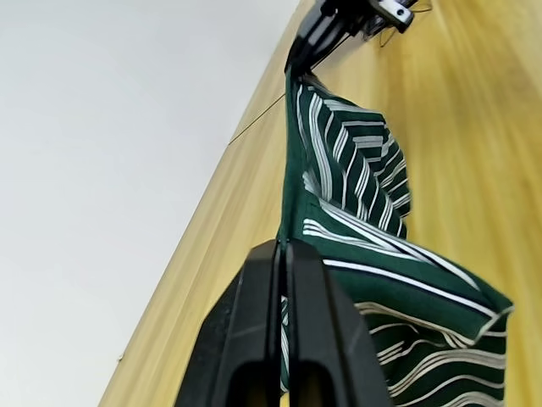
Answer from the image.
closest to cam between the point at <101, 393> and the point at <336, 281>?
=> The point at <336, 281>.
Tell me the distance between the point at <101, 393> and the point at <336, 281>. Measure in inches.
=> About 31.2 in.
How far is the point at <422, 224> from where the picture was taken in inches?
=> About 11.1 in.
